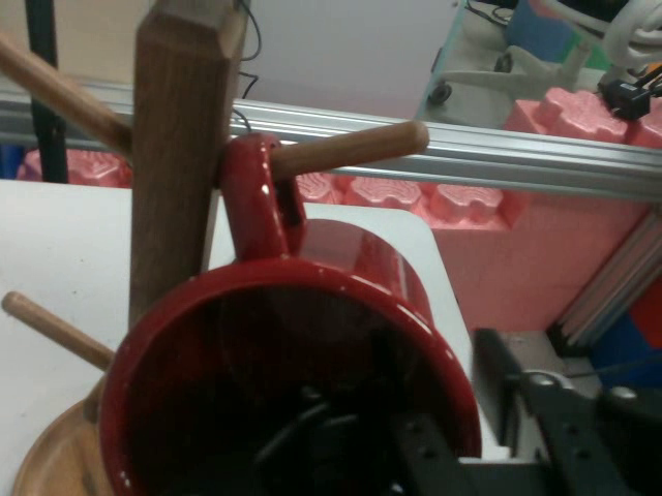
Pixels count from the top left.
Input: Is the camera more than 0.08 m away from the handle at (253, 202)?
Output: yes
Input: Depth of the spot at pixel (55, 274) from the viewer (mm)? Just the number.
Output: 487
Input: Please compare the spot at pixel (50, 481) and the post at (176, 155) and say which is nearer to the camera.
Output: post at (176, 155)
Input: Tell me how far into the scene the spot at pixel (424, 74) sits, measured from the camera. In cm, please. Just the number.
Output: 101.3
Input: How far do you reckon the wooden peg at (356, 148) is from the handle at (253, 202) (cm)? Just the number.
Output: 3.3
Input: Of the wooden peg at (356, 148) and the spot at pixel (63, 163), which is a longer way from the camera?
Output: spot at pixel (63, 163)
